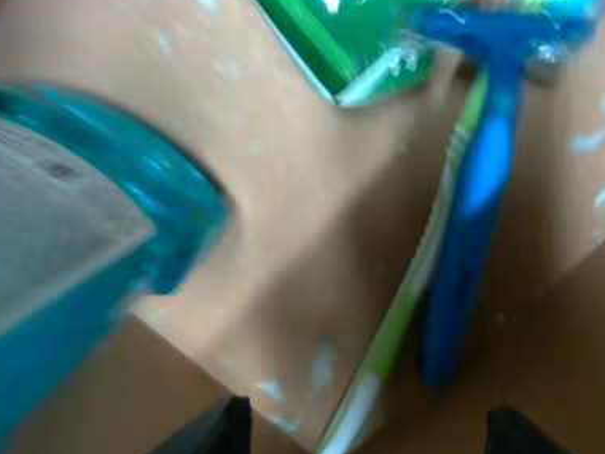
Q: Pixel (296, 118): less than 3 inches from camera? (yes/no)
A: No.
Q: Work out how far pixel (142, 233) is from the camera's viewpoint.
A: Roughly 4.8 inches.
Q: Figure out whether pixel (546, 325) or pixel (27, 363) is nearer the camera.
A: Pixel (27, 363).
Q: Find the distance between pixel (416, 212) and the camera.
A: Roughly 6.2 inches.
